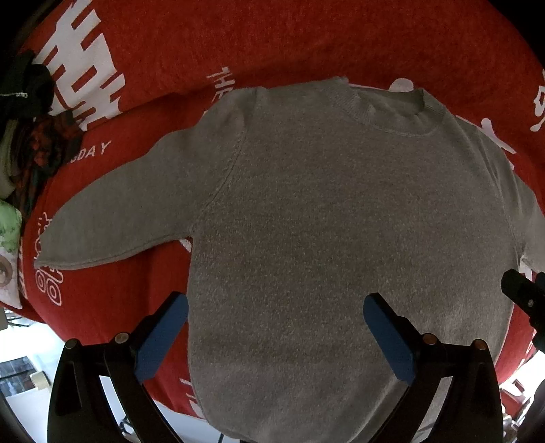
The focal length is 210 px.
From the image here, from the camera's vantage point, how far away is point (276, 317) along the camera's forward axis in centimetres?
16.4

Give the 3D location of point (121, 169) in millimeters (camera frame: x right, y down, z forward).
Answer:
(-213, -87, 230)

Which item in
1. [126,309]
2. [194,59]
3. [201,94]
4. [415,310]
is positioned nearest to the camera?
[415,310]

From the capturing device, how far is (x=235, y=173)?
0.633 ft

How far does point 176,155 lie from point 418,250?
0.894ft

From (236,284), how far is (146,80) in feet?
0.967

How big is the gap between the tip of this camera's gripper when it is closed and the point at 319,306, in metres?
0.055

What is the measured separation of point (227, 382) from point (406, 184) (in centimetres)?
26.0

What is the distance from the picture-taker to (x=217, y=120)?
211mm

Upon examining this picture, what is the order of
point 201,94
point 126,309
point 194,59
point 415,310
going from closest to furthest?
point 415,310, point 194,59, point 126,309, point 201,94

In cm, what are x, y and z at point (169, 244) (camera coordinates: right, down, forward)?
(-11.4, 1.4, 21.1)

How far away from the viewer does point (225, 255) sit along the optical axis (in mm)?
177

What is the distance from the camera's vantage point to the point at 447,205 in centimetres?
16.5

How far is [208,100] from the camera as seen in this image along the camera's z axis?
25.0 centimetres

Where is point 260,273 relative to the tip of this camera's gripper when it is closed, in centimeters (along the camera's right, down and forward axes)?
(-1.1, 0.0, 4.1)

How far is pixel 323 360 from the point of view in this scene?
6.10 inches

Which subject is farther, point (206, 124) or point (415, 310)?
point (206, 124)

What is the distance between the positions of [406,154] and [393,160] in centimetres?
2.1

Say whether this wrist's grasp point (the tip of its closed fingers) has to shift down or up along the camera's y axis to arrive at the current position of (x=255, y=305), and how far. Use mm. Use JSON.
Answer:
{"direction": "down", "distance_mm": 26}

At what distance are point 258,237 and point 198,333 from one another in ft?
0.345

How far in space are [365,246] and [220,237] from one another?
126 mm

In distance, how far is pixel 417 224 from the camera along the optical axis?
0.544 ft

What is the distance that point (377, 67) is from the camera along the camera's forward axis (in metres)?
0.179

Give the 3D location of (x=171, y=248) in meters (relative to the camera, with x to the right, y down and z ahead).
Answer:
(-0.111, 0.019, 0.209)

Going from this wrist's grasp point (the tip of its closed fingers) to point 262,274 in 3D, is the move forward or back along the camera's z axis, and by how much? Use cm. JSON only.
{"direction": "forward", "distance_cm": 4.1}

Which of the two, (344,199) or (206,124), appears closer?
(344,199)
